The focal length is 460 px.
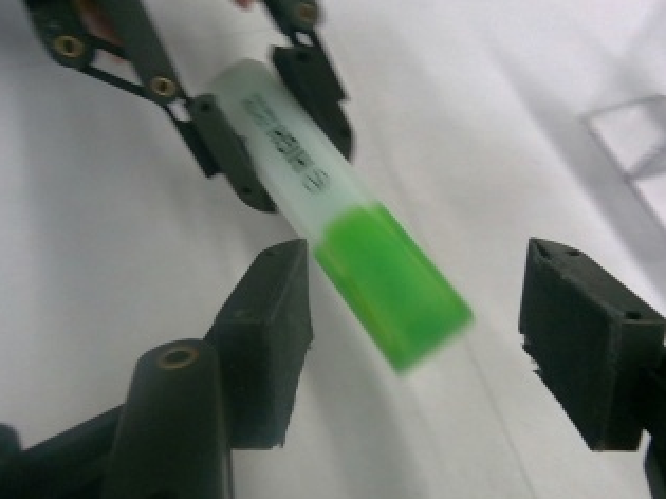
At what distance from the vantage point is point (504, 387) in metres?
0.162

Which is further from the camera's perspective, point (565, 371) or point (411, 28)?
point (411, 28)

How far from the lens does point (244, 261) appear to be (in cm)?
18.5

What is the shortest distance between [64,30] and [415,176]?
0.135 m

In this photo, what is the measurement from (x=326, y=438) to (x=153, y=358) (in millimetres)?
102

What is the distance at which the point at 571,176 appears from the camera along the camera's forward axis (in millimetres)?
205

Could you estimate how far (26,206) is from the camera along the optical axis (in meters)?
0.194

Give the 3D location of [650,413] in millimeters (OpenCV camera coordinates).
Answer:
(49, 25, 66)

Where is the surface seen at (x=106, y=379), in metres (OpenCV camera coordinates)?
(-0.077, 0.045, 0.165)

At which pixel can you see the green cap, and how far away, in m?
(394, 286), 0.115 m

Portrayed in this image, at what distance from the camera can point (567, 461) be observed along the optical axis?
0.151 metres

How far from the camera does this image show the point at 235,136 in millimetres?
136

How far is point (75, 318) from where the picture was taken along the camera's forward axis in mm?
174

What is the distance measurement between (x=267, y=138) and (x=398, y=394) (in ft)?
0.319

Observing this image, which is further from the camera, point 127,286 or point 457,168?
point 457,168

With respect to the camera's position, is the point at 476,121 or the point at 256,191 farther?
the point at 476,121

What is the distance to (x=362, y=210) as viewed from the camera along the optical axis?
12.4 centimetres

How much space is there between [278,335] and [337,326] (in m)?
0.100
